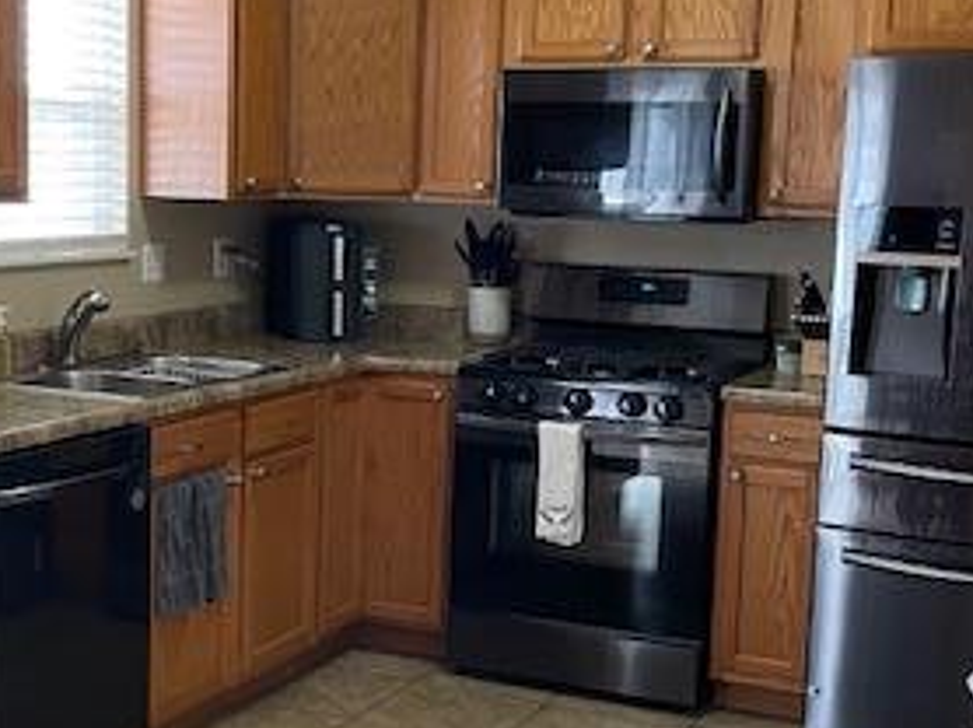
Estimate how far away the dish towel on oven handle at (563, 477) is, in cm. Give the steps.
Endpoints: (560, 421), (560, 548)
Physical size ≈ 35.0 cm
Size in pixels = 548 − 421 = 127 px
Focal length ≈ 1670 px
Depth = focal length × physical size / size in pixels = 1670 × 35.0 / 127 = 460.2 cm
